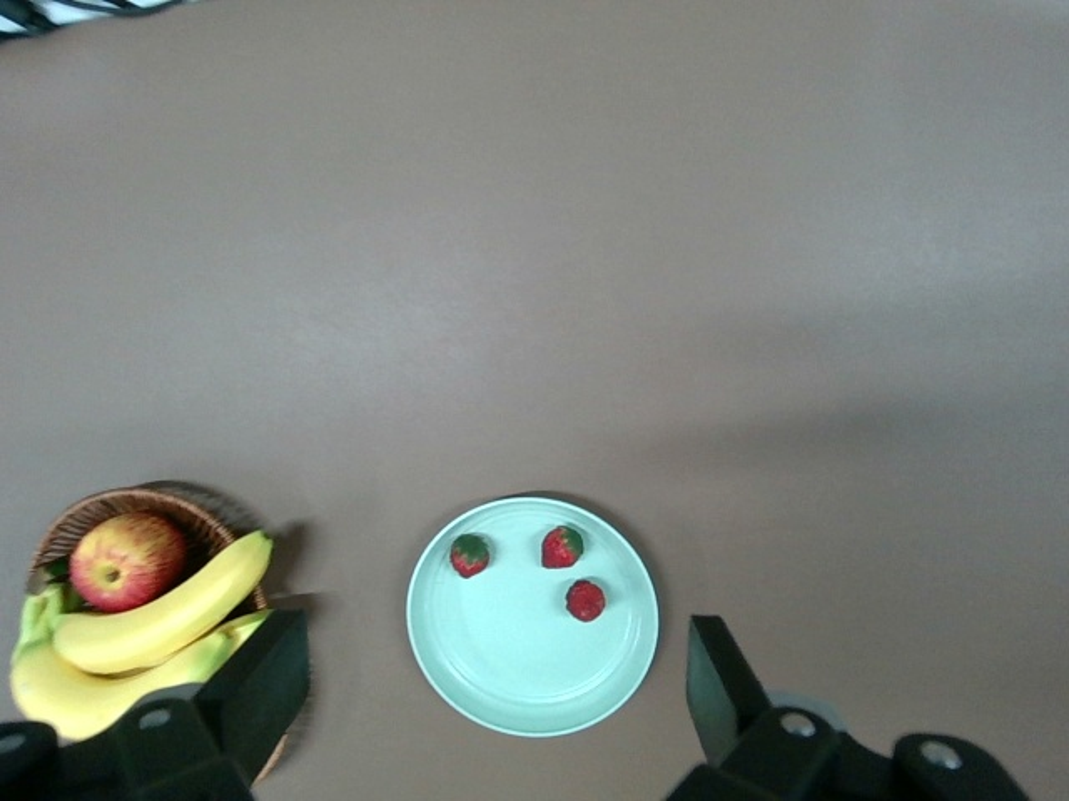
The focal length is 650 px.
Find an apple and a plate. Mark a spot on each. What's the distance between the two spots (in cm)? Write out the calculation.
Apple: at (126, 559), depth: about 48.1 cm
Plate: at (503, 670), depth: about 53.6 cm
Difference across the image: about 29.8 cm
Depth difference = 53.6 - 48.1 = 5.5 cm
Distance = sqrt(difference across the image^2 + depth difference^2) = sqrt(29.8^2 + 5.5^2) = 30.3 cm
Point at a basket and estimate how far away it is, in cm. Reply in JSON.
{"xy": [101, 506], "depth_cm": 51.8}
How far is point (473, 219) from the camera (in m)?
0.50
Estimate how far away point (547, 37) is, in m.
0.48
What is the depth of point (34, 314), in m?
0.54
